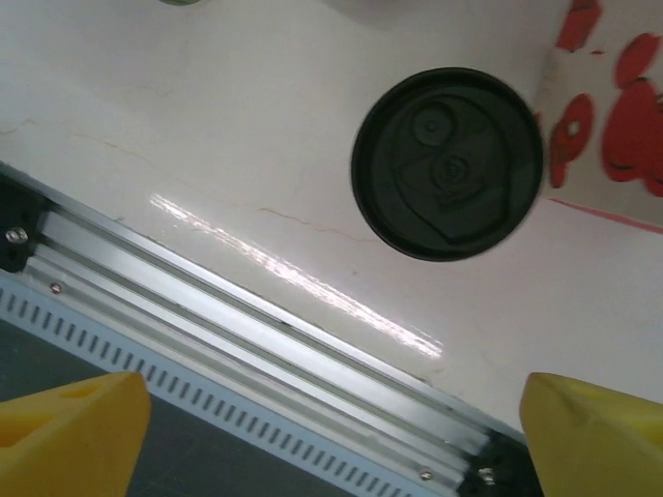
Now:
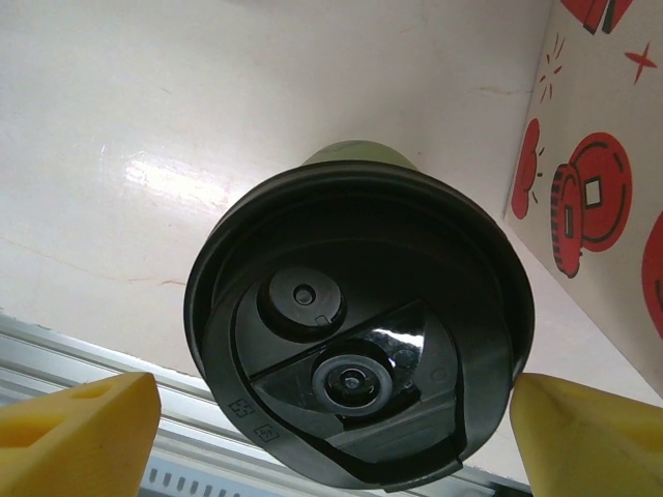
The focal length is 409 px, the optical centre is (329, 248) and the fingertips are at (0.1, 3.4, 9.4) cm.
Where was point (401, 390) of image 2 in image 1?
[475, 177]
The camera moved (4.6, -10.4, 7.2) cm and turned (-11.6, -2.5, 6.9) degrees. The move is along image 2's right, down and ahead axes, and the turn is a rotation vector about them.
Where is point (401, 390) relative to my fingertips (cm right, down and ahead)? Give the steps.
Match in image 1: (475, 177)
Lens distortion: small
Without the rotation = (475, 177) rotated by (11.6, 2.5, -6.9) degrees = (490, 65)
Parallax in y = 65 - 390 = -325 px
Pixels from centre = 65 - 248 = -183 px
Depth = (focal length × move down - pixels from centre × move ahead) / parallax = (409 × (-10.4) - (-183) × 7.2) / (-325) = (-4253.6 - (-1317.6)) / (-325) = -2936 / (-325) = 9.0 cm
Right of the camera = (x - centre x) × depth / focal length = (401 - 329) × 9.0 / 409 = 1.6 cm
Down from the camera = (y - centre y) × depth / focal length = (390 - 248) × 9.0 / 409 = 3.1 cm
From the fingertips = (right, down, depth) - fingertips = (1.6, 3.1, 9.0) - (0.1, 3.4, 9.4) = (1.5, -0.3, -0.4) cm
Would closing now pinch that exact spot? yes
